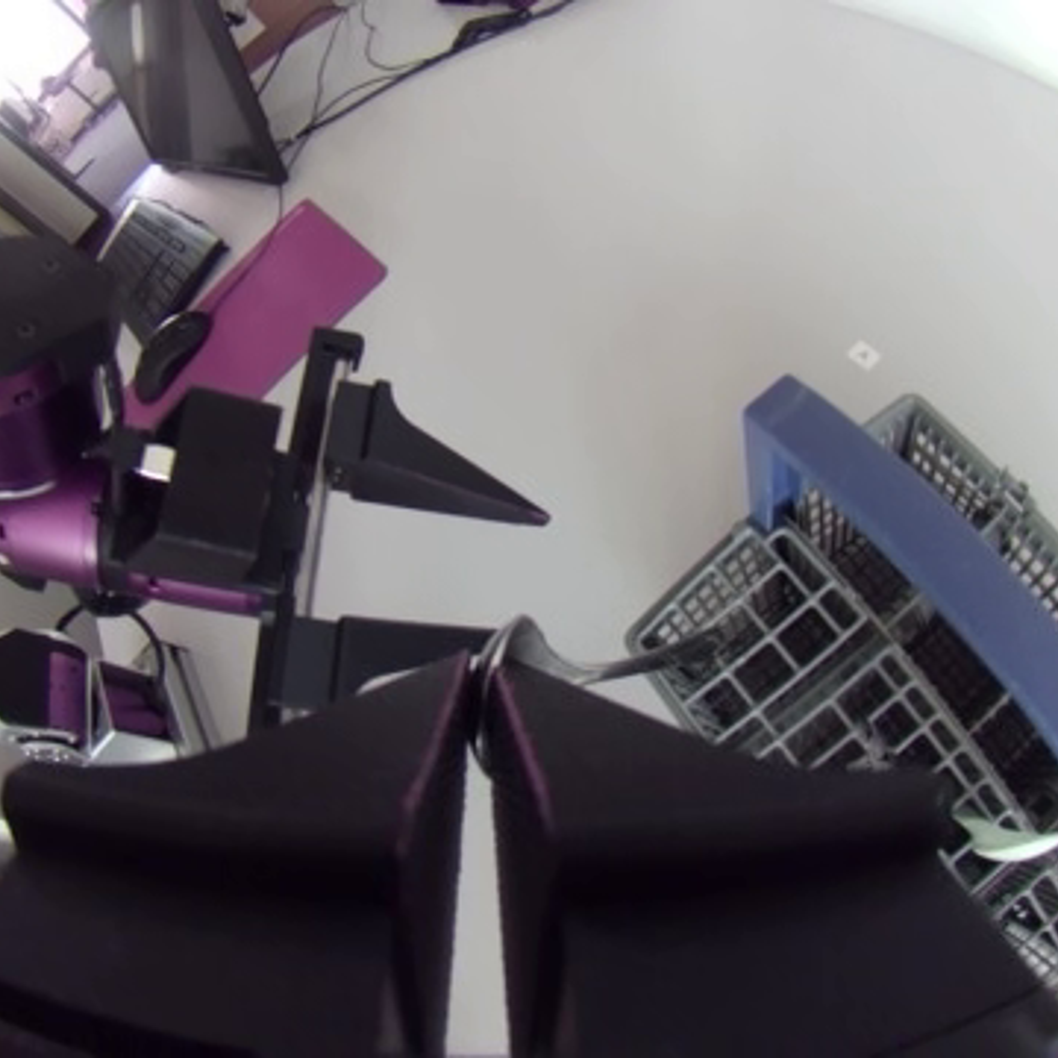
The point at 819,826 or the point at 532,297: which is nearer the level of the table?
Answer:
It's the point at 532,297.
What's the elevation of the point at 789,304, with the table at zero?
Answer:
It's 0.0 in up.
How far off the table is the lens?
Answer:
It's 13.8 in up.
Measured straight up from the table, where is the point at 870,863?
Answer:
It's 11.5 in up.
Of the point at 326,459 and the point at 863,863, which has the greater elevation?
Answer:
It's the point at 863,863.
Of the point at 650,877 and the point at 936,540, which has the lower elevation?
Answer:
The point at 936,540 is lower.
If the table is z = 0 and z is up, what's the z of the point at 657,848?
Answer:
Its height is 11.9 in.
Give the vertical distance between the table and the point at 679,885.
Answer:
Its height is 11.8 in.
